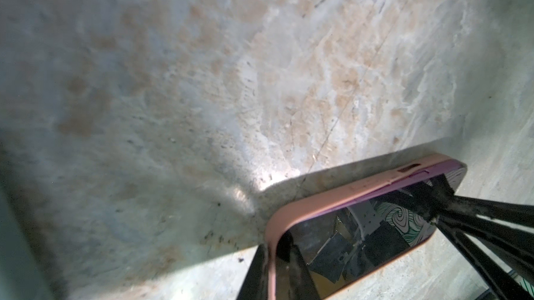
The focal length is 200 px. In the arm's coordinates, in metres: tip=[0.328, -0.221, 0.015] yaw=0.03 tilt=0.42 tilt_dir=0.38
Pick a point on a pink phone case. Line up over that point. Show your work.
Pink phone case: at (378, 184)
Spot straight below the gripper: (274, 255)
Offset right in the image ≈ 0.061 m
Offset up in the image ≈ 0.022 m
Image right, in the arm's axes = (cos(yaw), sin(yaw)) = (cos(0.03), sin(0.03)) = (1.000, 0.030)
Image up, in the arm's axes = (-sin(yaw), cos(yaw)) = (-0.030, 1.000)
Move = offset right * image right + offset up * image up = 0.061 * (1.000, 0.030) + 0.022 * (-0.030, 1.000) = (0.060, 0.024) m
New position = tip + move = (0.328, -0.221) + (0.060, 0.024) = (0.388, -0.197) m
Distance to move = sqrt(0.060^2 + 0.024^2) = 0.065 m
Already lined up (within 0.02 m)? 0.065 >= 0.02, so no
